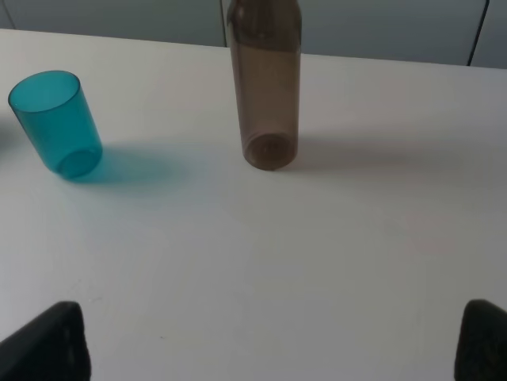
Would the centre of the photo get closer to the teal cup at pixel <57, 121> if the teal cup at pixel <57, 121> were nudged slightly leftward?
No.
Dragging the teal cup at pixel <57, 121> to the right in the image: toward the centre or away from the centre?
Toward the centre.
